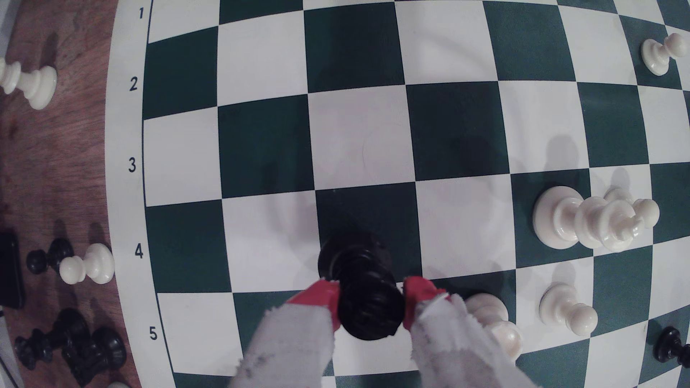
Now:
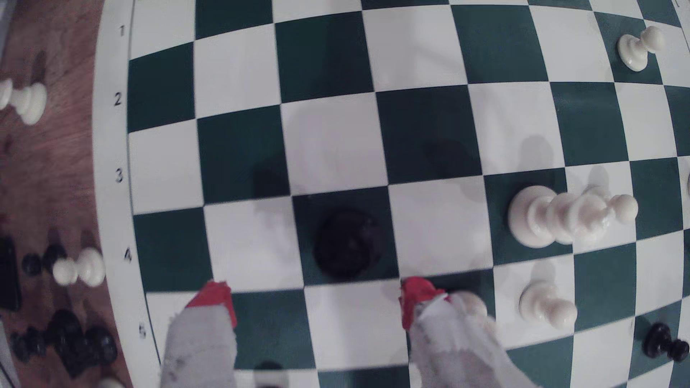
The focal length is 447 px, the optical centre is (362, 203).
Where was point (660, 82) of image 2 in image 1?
[679, 87]
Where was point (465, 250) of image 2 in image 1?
[489, 251]
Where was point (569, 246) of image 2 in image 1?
[592, 249]
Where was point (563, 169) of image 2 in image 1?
[587, 170]
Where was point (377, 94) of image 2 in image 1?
[408, 87]
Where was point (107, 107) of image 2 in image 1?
[122, 93]
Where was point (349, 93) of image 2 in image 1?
[378, 85]
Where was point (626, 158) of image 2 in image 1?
[647, 161]
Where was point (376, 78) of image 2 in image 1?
[406, 71]
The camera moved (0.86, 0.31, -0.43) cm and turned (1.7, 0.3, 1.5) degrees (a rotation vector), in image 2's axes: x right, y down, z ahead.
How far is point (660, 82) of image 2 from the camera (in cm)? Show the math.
Match in image 1: (679, 87)
Lens distortion: too large to triangulate
Depth ≈ 16.5 cm
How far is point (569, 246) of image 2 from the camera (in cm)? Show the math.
Match in image 1: (592, 249)
Lens distortion: too large to triangulate
Depth ≈ 16.6 cm
